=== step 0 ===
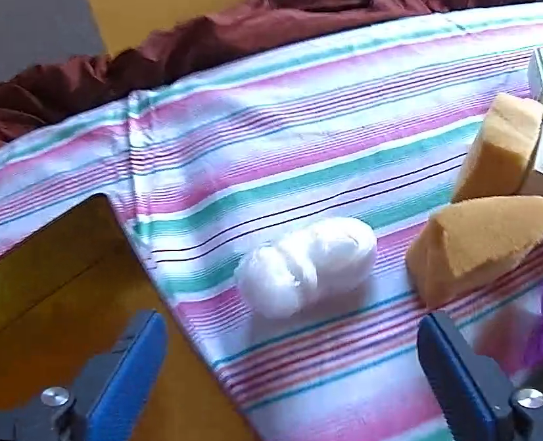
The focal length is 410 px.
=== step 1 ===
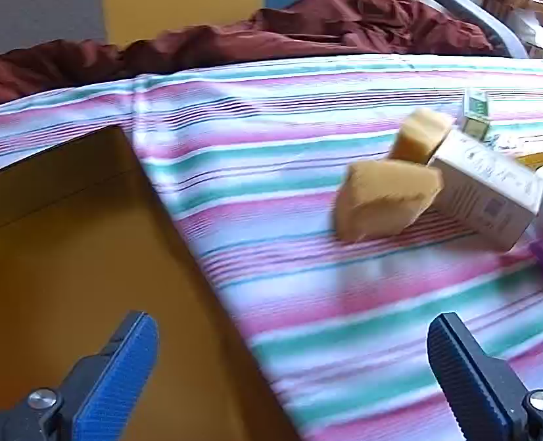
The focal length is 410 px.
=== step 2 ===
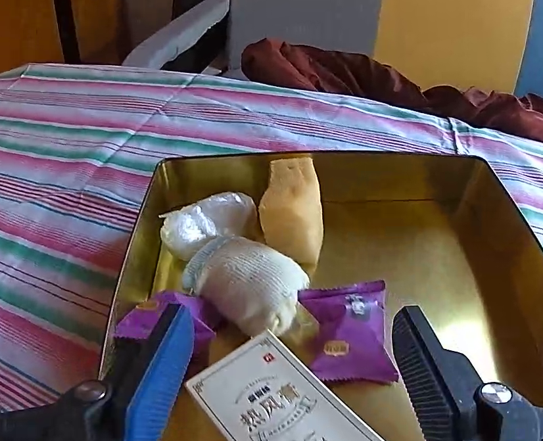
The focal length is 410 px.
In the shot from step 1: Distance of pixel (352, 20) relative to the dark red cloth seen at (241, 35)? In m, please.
0.225 m.

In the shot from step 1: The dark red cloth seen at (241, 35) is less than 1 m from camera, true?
Yes.

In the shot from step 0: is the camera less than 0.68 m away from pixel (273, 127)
Yes.

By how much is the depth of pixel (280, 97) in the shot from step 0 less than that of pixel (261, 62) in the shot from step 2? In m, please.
0.226 m.

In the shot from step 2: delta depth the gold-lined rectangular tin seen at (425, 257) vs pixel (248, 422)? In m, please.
0.139 m.

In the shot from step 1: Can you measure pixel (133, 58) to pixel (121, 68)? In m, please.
0.019 m.

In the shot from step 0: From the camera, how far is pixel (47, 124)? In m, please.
0.413 m.

